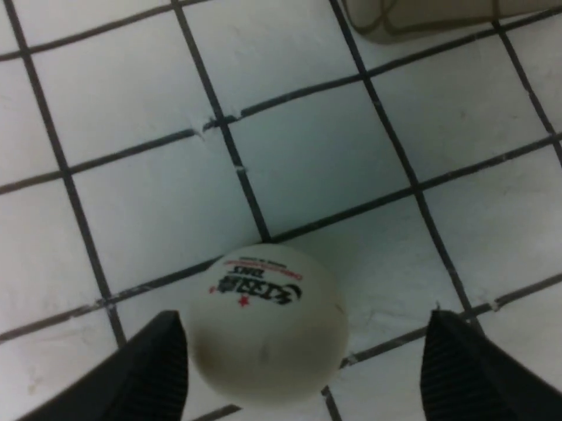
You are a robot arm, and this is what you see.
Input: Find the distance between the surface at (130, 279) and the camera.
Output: 0.153 m
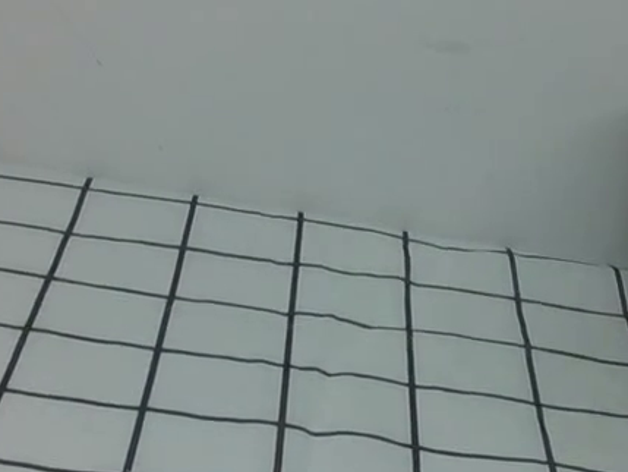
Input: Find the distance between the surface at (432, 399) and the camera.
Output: 0.483 m
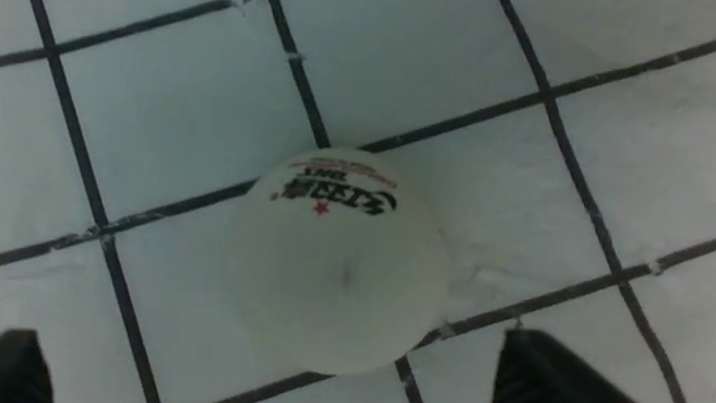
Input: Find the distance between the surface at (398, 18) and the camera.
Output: 0.214 m
